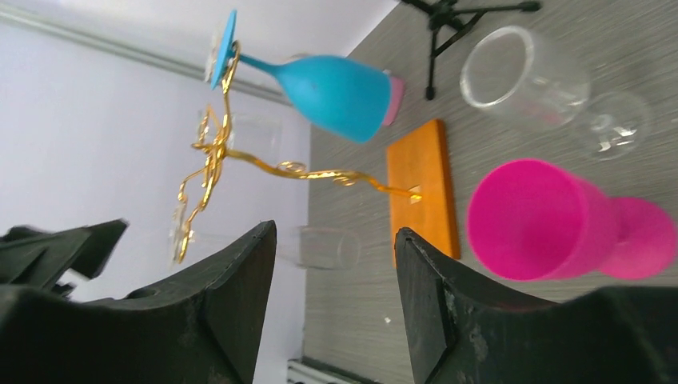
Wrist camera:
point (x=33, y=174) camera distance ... 683 millimeters.
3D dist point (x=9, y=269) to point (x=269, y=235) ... 317 millimeters.
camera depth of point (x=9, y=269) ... 302 millimeters.
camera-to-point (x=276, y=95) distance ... 1011 millimeters.
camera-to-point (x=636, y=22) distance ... 325 millimeters.
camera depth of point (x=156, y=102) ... 843 millimeters.
